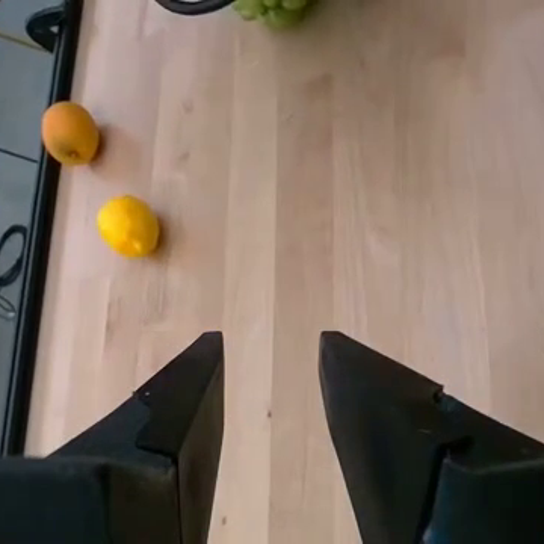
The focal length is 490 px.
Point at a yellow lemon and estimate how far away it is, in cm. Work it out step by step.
Pixel: (126, 218)
Edge pixels: (106, 203), (153, 250)
Size in the image = √((153 − 106)² + (250 − 203)²) = 66 px
Actual size ≈ 5.8 cm
Depth = focal length × actual size ÷ size in the image = 490 × 5.8 ÷ 66 = 43.1 cm
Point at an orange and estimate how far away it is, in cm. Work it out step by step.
Pixel: (68, 129)
Edge pixels: (70, 102), (70, 165)
Size in the image = 165 − 102 = 63 px
Actual size ≈ 6.6 cm
Depth = focal length × actual size ÷ size in the image = 490 × 6.6 ÷ 63 = 51.3 cm
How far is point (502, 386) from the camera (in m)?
0.262
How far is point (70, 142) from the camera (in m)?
0.509
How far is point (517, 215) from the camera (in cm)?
27.5
